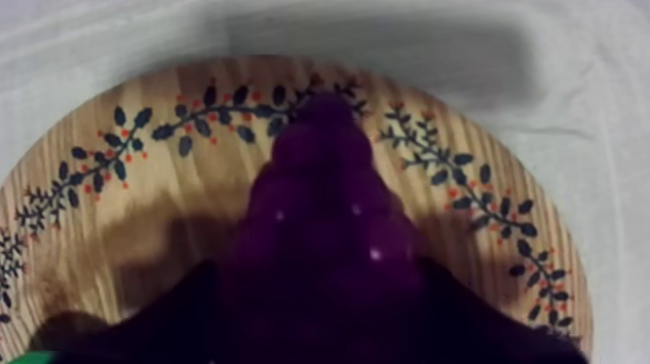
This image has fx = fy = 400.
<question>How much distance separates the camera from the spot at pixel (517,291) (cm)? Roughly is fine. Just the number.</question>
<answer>14</answer>
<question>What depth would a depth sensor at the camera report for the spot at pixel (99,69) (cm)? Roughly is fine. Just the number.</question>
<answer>14</answer>
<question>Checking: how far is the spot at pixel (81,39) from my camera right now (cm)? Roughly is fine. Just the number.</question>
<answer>13</answer>
